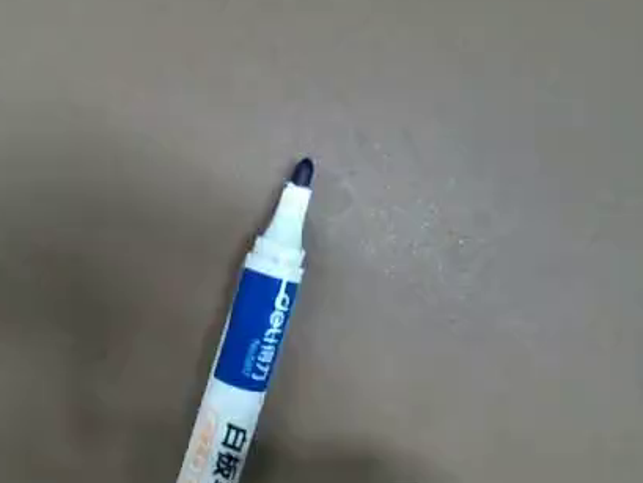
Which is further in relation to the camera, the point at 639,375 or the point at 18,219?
the point at 639,375

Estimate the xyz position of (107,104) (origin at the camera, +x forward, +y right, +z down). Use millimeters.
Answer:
(152, -54, -35)

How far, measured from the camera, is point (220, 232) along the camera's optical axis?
156 millimetres

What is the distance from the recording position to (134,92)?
153 millimetres

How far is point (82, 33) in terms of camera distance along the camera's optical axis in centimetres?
15.1

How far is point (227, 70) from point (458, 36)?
0.060 meters

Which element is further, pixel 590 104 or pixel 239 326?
pixel 590 104

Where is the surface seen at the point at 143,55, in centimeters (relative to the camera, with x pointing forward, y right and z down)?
(15.3, -4.5, -4.7)

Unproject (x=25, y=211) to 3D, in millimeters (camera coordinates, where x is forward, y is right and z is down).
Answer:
(149, -75, -8)

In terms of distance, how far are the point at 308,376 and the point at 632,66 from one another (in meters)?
0.117

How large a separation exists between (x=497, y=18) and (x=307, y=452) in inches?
4.86

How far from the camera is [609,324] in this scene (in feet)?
0.558

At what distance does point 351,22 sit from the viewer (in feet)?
0.525

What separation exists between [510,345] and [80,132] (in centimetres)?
12.5

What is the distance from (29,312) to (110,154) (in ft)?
0.150

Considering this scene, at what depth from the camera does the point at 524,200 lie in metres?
0.167

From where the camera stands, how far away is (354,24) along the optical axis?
0.525 ft

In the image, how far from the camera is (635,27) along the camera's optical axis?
0.558ft

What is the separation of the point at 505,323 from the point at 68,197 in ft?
0.390

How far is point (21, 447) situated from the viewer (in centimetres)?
14.9
